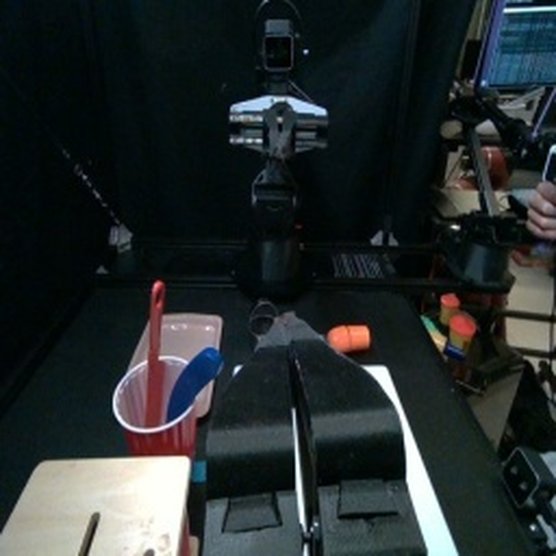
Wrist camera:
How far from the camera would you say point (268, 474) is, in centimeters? Roughly 7.0 cm from the viewpoint.
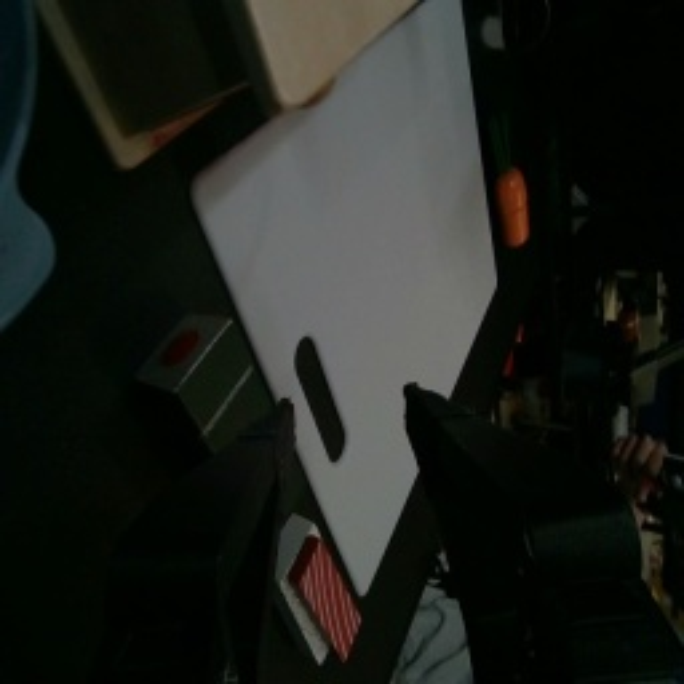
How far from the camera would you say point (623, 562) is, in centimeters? Roughly 7.2 cm from the viewpoint.
